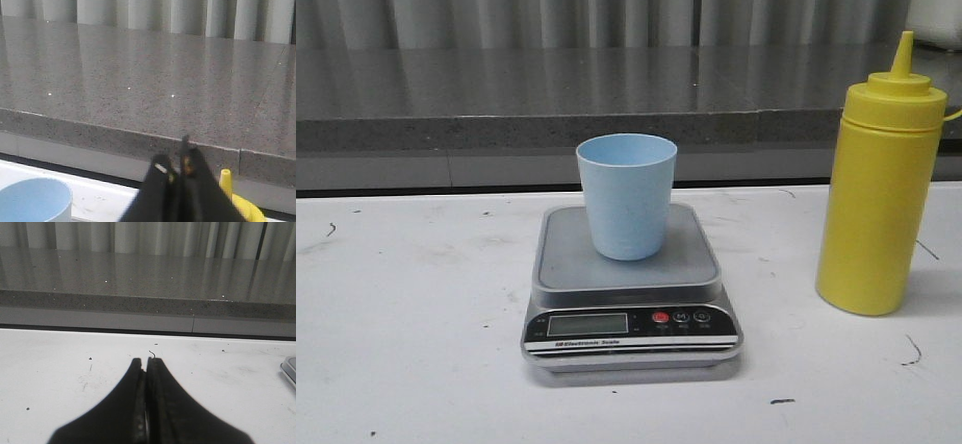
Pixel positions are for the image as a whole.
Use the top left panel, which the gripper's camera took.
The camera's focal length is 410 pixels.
1. Estimate the camera's range to the spot at pixel (109, 9). Give it in meters.
1.27 m
2. Along the viewing direction, how far away is the spot at pixel (285, 149) (meters)?
0.54 m
3. What is the distance between the camera and the spot at pixel (226, 150) (meters)?
0.54 m
4. Along the viewing direction, how far away is the spot at pixel (138, 16) (meters)?
1.21 m
5. Verify: the spot at pixel (61, 69) has smaller depth from the camera than the spot at pixel (93, 16). True or false?
True
